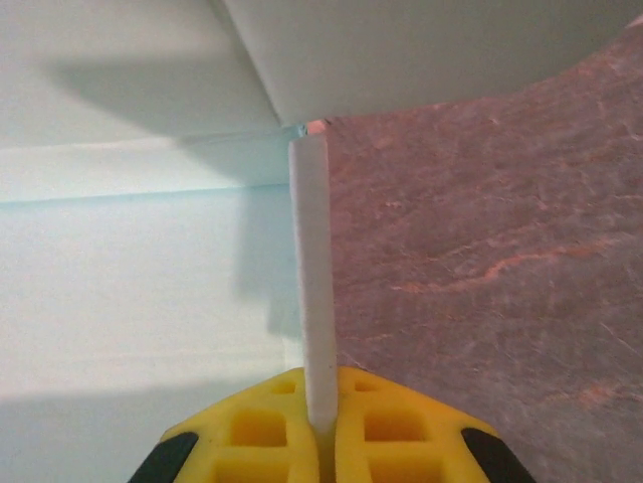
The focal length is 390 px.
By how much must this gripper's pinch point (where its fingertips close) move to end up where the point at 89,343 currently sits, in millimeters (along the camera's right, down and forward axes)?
(-73, -3, 26)

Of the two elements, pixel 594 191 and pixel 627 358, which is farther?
pixel 594 191

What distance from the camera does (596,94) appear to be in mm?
347

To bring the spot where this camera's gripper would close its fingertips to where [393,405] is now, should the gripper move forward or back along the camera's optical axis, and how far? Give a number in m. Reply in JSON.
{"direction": "back", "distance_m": 0.022}

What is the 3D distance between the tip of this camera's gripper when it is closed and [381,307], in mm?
289

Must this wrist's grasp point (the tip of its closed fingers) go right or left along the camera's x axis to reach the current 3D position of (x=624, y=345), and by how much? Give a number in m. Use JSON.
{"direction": "right", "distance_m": 0.172}

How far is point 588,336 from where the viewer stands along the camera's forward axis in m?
0.240

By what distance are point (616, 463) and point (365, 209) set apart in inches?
13.61

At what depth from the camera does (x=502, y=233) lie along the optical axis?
0.329m

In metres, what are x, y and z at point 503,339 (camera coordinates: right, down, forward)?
(0.126, 0.071, 0.276)

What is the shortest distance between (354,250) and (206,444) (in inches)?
15.82

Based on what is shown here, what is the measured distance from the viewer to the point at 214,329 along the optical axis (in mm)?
121

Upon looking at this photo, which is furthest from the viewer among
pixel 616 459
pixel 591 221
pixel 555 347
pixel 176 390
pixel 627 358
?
pixel 591 221

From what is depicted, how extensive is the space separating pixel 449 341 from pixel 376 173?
27.8 centimetres

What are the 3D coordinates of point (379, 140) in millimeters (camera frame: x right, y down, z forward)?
(79, -143, 576)

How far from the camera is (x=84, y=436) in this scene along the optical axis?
0.117m

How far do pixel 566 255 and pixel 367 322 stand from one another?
0.178 m

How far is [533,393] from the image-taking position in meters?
0.242

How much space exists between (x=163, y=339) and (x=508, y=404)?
223 millimetres

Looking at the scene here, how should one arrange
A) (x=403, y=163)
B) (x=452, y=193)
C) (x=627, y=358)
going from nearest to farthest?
(x=627, y=358), (x=452, y=193), (x=403, y=163)

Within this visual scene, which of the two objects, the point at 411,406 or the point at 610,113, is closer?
the point at 411,406

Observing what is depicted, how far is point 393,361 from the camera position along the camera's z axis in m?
0.329

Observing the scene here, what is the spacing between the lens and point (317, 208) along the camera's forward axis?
0.065 m

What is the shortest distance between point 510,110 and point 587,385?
0.293 m

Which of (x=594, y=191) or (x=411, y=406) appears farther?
(x=594, y=191)

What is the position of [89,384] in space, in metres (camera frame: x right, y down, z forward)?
(-0.072, 0.045, 0.119)

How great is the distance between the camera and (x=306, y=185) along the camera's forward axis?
6.4cm
